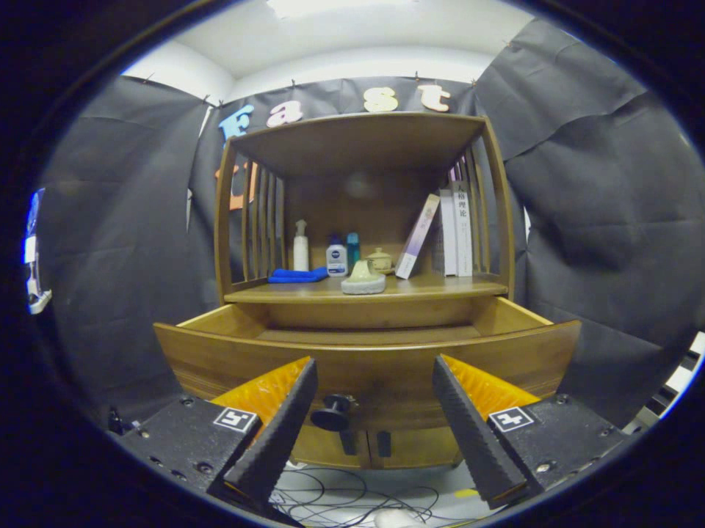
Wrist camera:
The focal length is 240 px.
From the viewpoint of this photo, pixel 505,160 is 86.8 centimetres away.
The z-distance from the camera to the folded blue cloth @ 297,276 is 59.6 centimetres.
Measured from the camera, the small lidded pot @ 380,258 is 63.3 centimetres away.
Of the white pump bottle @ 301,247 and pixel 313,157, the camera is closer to pixel 313,157.
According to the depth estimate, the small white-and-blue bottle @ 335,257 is 68.4 centimetres from the camera.
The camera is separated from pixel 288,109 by 105.1 centimetres.
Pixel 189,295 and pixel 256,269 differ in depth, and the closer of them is pixel 256,269.
